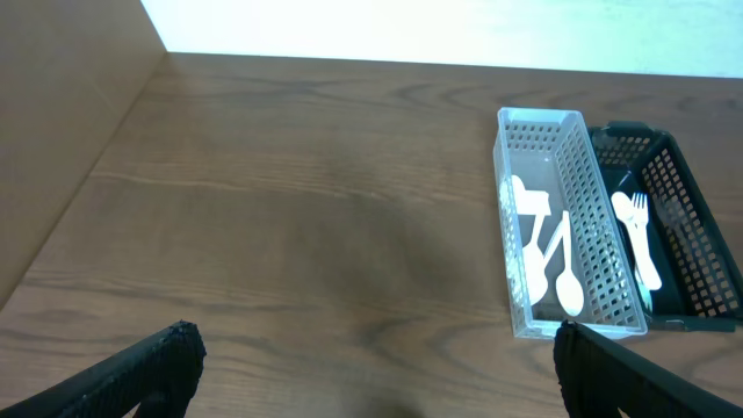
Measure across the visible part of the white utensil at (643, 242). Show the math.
Actual span ≈ 14.8 cm
Edge pixels: (624, 194), (660, 285)
Span in the image = √((660 − 624)² + (285 − 194)²) = 98 px
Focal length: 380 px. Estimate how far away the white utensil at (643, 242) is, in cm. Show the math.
Distance = focal length × actual span / span in the image = 380 × 14.8 / 98 = 57.4 cm
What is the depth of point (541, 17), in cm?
67.7
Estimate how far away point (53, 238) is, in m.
0.577
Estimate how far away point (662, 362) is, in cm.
46.1
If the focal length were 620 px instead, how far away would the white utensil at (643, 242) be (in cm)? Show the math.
Distance = focal length × actual span / span in the image = 620 × 14.8 / 98 = 93.6 cm
